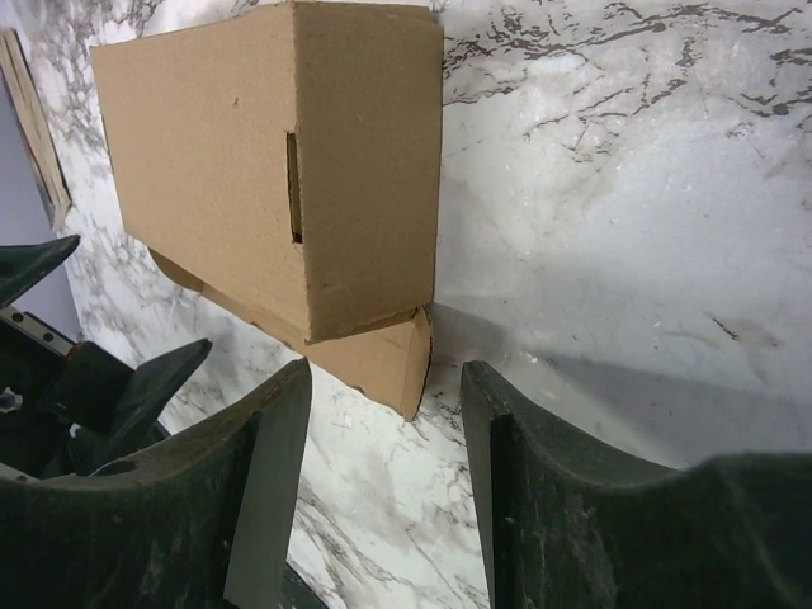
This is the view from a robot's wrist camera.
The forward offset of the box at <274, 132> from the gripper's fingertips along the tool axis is 38 millimeters.
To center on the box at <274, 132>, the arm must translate left.
